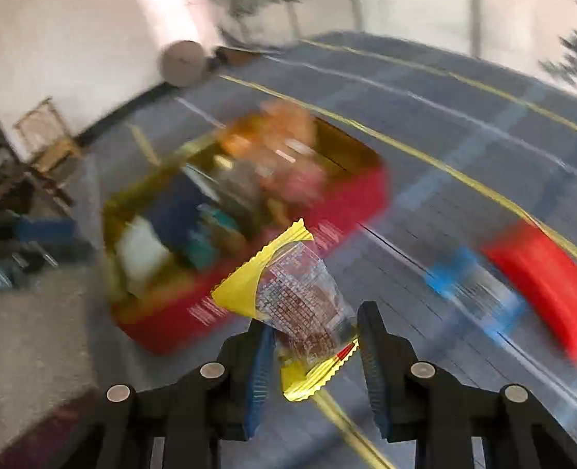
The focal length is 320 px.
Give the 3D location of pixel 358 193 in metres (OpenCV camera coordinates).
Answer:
(0.050, -0.029, 0.224)

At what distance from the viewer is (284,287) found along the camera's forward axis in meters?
0.10

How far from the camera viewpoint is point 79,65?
6.907ft

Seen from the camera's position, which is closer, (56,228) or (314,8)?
(56,228)

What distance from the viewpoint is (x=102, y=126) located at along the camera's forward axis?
254.0cm

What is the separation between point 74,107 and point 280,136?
302.9cm

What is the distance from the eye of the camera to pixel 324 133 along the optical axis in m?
0.29

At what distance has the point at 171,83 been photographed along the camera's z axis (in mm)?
2627

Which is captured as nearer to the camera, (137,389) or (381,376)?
(381,376)

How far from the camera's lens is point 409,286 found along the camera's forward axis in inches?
8.31

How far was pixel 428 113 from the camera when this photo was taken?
0.35m

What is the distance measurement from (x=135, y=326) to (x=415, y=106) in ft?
1.29

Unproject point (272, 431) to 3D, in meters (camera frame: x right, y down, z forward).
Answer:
(-0.012, 0.119, 0.167)

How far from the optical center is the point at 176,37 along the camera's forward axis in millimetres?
2489

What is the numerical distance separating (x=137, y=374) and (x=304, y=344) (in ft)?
0.61

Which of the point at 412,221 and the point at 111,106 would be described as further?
the point at 111,106

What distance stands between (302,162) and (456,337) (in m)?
0.17

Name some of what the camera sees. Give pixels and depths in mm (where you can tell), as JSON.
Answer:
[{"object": "tin", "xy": [194, 317], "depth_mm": 211}, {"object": "red packet", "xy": [549, 286], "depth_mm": 161}, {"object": "blue-ended packet", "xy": [474, 289], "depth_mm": 177}, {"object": "yellow-edged clear snack packet", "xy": [300, 291]}]
